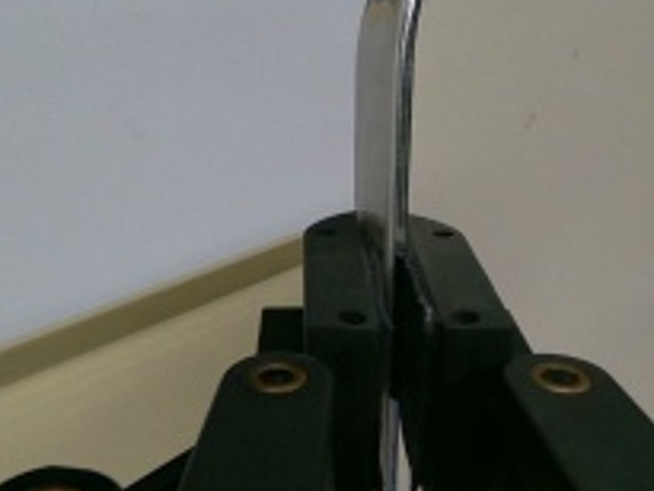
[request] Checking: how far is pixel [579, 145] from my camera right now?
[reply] 15.7 cm
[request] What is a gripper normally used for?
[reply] It is used for grasping and holding objects.
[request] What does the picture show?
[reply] A black robot gripper holds a thin, shiny metal object upright near pale surfaces.
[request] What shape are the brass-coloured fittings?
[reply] They are round, like small rings.
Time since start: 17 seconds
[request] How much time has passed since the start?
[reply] 17 seconds
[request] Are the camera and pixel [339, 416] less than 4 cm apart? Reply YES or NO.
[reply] NO
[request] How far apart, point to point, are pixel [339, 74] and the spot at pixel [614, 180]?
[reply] 23.3 cm
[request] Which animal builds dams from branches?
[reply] The beaver
